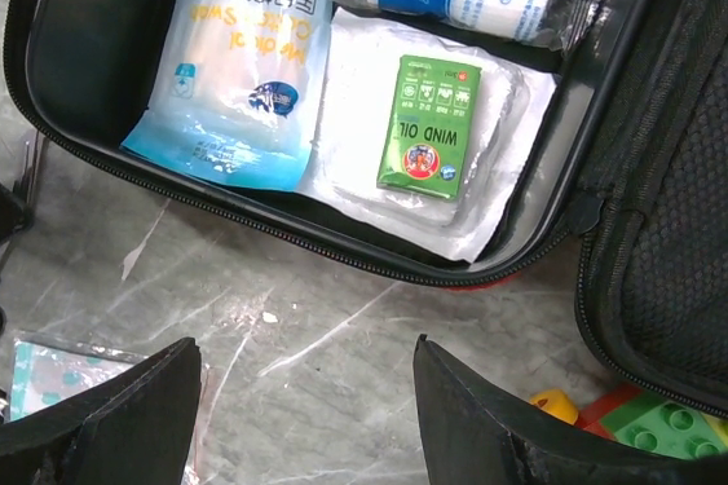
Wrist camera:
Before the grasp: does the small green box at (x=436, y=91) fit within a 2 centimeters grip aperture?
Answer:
no
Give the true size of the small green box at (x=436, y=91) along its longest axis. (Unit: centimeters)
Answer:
About 5.5 centimeters.
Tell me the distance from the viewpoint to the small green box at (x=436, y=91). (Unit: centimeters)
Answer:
Estimated at 21.7 centimeters.
